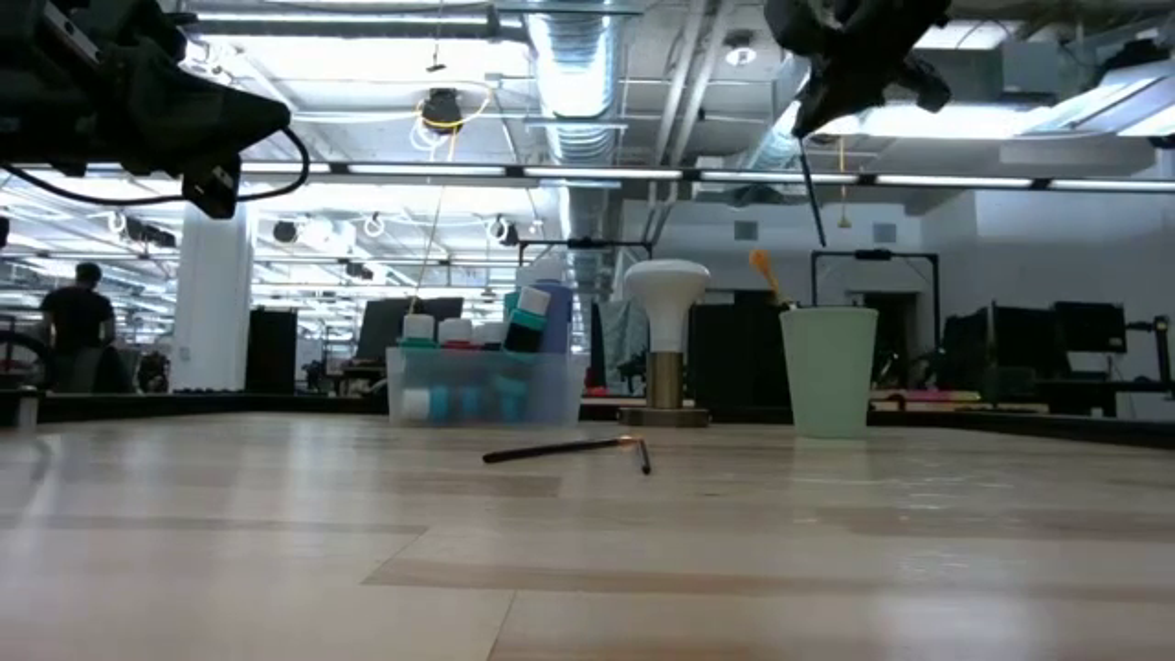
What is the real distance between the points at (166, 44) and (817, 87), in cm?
50.6
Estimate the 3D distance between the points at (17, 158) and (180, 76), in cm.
11.8
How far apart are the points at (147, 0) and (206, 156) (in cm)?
10.6
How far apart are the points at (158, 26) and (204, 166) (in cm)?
10.0
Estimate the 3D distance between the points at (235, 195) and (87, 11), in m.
0.149
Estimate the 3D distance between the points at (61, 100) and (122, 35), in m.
0.087
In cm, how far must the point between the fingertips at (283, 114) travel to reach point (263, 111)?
1.2
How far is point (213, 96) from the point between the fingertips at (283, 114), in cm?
3.8
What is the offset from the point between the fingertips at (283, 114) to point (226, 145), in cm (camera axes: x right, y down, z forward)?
-3.5, 2.0, -0.1
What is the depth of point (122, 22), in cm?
36.9
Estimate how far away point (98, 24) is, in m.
0.363
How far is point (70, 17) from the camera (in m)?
0.324
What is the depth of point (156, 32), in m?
0.394
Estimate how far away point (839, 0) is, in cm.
50.8
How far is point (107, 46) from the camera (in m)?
0.346
